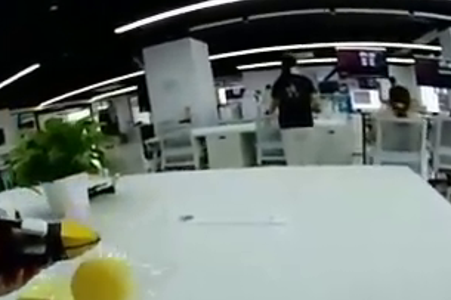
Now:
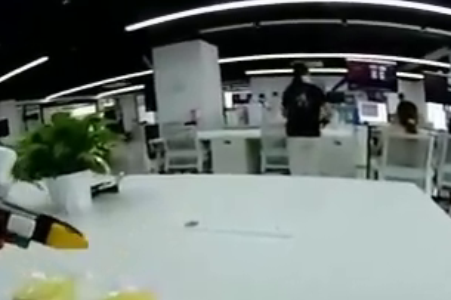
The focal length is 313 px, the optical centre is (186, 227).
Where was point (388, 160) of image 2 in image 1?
[382, 146]
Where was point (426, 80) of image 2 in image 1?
[417, 64]
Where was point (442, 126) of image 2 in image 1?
[436, 109]
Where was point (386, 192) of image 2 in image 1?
[380, 177]
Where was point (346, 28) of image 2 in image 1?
[335, 17]
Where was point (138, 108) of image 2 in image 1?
[132, 109]
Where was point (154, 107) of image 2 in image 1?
[148, 107]
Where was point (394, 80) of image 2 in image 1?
[384, 66]
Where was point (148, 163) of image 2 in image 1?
[145, 163]
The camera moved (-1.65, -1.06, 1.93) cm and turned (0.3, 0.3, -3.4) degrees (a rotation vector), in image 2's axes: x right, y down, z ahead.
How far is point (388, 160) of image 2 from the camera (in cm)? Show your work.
Match in image 1: (382, 146)
Lens distortion: too large to triangulate
Estimated depth ≈ 205.2 cm
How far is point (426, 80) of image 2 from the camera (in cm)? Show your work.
Match in image 1: (417, 64)
Lens distortion: too large to triangulate
Estimated depth ≈ 231.5 cm
